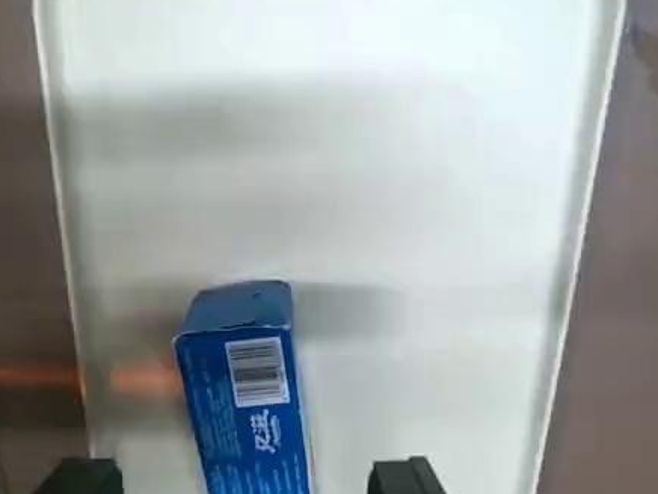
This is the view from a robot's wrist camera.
measured depth of the spot at pixel (x=196, y=41) = 28.2 cm
the spot at pixel (x=80, y=6) depth = 27.7 cm
distance from camera to the spot at pixel (x=442, y=319) = 32.4 cm
proximity winner the spot at pixel (x=429, y=443) vs the spot at pixel (x=52, y=70) = the spot at pixel (x=52, y=70)
real distance the spot at pixel (x=196, y=41) to the spot at pixel (x=442, y=319) = 19.1 cm
